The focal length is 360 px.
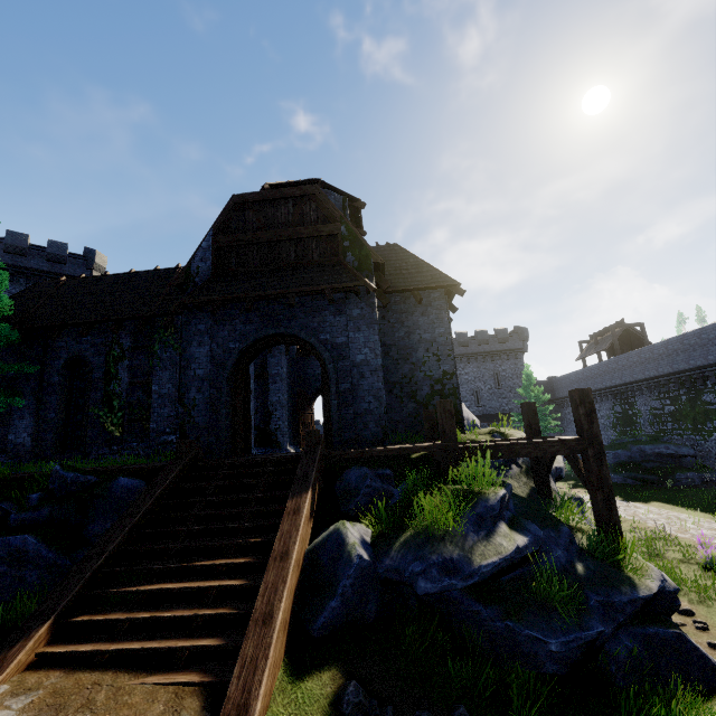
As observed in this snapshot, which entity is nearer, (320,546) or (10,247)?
(320,546)

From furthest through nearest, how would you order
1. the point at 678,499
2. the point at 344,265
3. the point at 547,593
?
1. the point at 678,499
2. the point at 344,265
3. the point at 547,593

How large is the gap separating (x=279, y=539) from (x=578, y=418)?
21.7 feet

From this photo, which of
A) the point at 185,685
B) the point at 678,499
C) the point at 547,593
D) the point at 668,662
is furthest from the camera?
the point at 678,499

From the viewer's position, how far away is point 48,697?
373 centimetres

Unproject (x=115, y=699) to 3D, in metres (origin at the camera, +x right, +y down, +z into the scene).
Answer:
(-2.49, 3.52, 3.69)

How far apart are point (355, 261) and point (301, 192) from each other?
3.26 m

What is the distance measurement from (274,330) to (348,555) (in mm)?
7505

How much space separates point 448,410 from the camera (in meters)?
7.94

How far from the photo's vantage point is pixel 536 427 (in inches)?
416

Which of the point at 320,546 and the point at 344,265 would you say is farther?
the point at 344,265

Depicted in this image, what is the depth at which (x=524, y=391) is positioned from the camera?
120 ft

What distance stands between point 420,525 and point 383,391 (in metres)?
5.24

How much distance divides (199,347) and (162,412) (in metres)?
4.43

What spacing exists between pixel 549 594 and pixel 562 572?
103 centimetres

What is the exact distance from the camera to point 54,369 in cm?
1508

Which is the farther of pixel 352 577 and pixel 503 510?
pixel 503 510

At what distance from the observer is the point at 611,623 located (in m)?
5.53

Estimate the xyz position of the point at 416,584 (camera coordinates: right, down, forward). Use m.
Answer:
(0.81, 3.12, 4.93)

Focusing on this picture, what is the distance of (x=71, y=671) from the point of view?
4.11m

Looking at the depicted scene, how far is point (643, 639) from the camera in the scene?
5703 mm

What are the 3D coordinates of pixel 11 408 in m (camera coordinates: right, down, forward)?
(-14.36, 2.11, 14.84)

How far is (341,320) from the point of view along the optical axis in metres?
11.4
